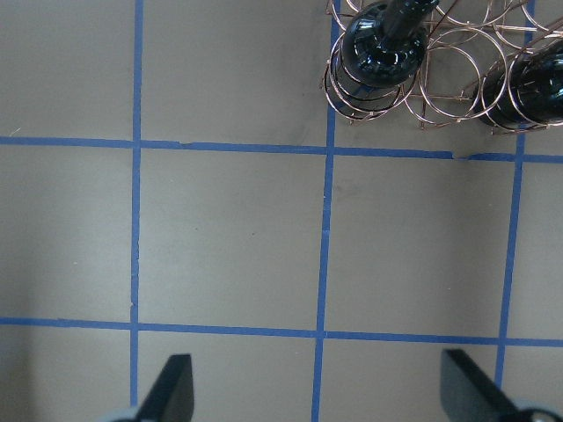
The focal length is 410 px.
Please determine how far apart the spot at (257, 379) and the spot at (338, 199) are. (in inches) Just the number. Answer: 10.3
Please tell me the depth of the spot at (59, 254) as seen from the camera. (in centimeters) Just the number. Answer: 52.9
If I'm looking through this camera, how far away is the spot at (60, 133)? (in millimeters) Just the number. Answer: 515
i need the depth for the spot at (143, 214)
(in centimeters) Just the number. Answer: 52.3
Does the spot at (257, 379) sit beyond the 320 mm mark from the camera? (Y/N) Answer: Y
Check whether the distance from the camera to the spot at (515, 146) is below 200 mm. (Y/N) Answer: N
